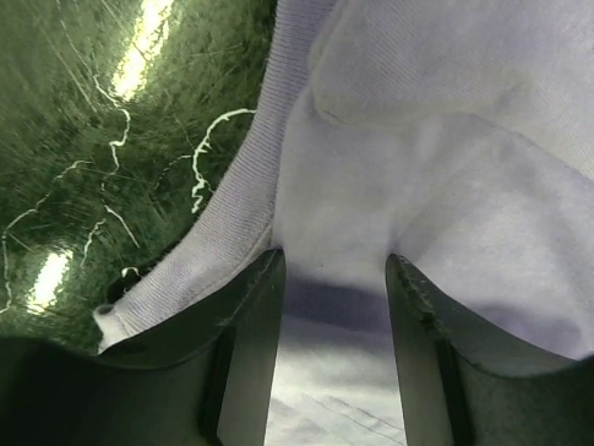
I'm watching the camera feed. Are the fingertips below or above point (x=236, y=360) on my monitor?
above
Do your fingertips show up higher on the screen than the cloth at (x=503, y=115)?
no
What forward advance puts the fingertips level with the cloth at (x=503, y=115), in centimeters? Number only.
1.6
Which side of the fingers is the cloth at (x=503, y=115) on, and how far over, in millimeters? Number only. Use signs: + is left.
-44
